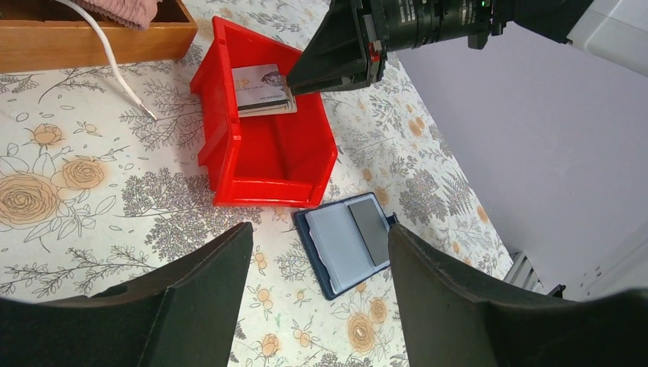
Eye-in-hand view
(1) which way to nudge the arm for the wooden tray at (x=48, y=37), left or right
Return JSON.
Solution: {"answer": "left"}
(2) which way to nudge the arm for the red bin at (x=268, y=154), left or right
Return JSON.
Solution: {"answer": "left"}
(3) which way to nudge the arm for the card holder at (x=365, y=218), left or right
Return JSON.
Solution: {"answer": "right"}
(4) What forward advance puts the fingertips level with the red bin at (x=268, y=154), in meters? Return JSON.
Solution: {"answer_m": 0.197}
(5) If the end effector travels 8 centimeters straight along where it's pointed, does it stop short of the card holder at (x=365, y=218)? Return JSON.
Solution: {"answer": true}
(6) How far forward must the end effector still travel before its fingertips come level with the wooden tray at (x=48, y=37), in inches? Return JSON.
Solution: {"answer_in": 6.5}
